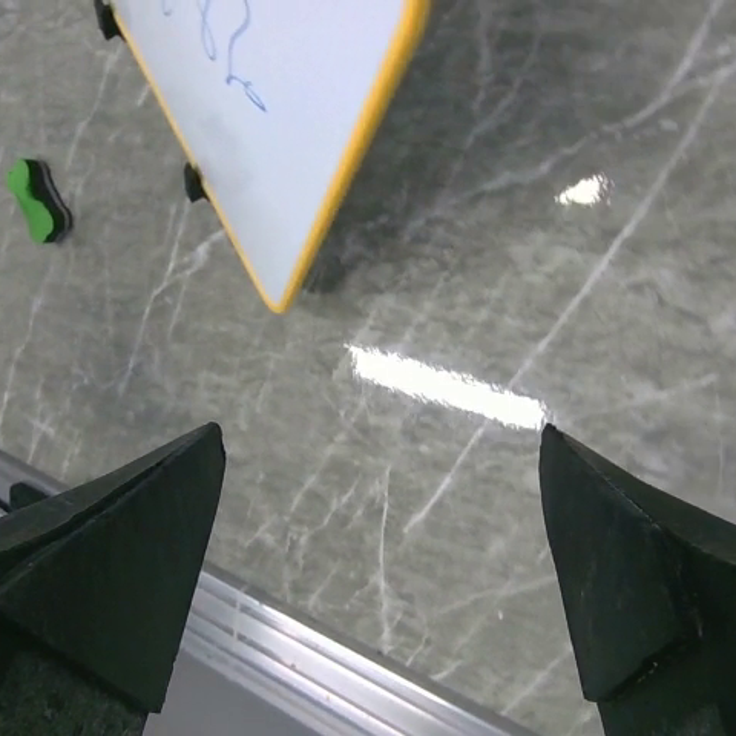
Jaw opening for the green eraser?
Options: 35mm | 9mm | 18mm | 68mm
35mm
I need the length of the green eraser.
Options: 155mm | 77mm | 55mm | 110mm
77mm
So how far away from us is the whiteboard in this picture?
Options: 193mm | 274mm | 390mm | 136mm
274mm
